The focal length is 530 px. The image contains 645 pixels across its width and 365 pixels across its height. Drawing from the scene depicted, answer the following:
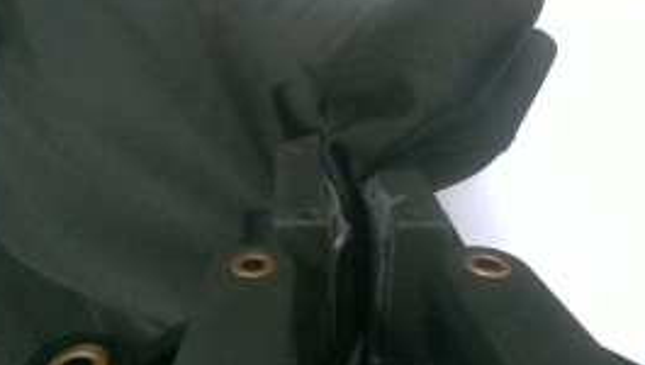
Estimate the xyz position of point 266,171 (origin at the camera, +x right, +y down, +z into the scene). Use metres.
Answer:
(-0.012, -0.002, 0.108)

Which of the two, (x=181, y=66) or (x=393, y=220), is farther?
(x=181, y=66)

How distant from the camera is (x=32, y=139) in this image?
0.121 m

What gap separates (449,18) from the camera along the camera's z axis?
0.104m

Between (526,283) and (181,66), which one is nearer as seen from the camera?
(526,283)

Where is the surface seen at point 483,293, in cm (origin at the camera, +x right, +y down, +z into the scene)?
(1.9, 1.3, 6.6)

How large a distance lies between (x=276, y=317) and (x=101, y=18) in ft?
0.322

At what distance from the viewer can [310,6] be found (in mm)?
119

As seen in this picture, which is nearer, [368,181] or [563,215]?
[368,181]

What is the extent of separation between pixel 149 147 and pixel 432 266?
0.225 feet

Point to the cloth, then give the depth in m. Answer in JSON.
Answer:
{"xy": [174, 108], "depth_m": 0.117}

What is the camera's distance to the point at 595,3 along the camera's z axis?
0.826 feet

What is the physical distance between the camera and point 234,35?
0.390 feet

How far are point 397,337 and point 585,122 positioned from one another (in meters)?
0.169

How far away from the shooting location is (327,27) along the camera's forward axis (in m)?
0.115

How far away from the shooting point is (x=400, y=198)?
84 mm

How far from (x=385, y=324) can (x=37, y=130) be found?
0.093 metres

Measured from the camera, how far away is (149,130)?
0.116 meters
